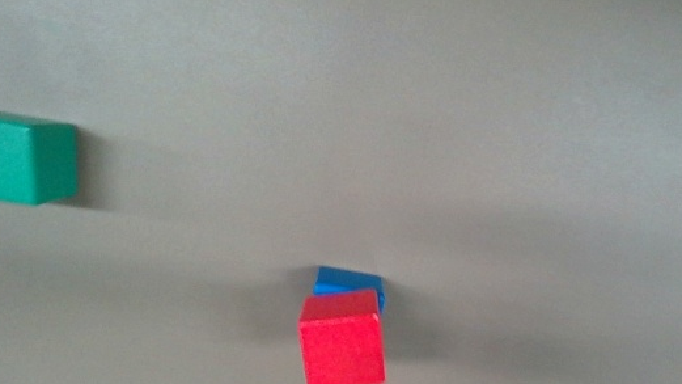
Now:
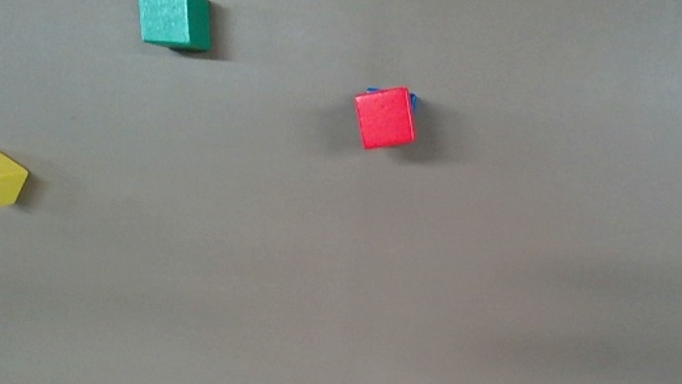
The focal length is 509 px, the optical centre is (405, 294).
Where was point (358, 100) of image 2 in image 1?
[300, 324]
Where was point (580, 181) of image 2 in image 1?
out of view
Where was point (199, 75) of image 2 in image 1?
[59, 227]
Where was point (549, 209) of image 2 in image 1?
out of view
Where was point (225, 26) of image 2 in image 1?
[103, 165]
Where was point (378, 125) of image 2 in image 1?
[331, 360]
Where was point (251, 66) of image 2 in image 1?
[142, 222]
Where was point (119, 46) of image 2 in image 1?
out of view
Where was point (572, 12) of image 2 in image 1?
[593, 194]
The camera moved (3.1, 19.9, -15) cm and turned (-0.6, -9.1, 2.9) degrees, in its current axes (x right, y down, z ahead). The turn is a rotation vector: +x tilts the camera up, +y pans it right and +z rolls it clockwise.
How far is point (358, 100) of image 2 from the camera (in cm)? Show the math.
Same point in image 1: (300, 324)
Lens distortion: small
Corrected for the turn = (300, 324) rotated by (0.6, 9.1, -2.9) degrees = (384, 321)
Disparity in y = 321 - 100 = 221 px
Pixels from centre = 321 - 294 = 27 px
Depth = (focal length · move down - pixels from centre · move ahead) / disparity = (509 · 19.9 - 27 · (-15)) / 221 = (10129.1 - (-405)) / 221 = 10534.1 / 221 = 47.7 cm
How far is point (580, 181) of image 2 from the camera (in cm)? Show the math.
Same point in image 1: out of view, so can't triangulate
Depth by eye ≈ 57.3 cm
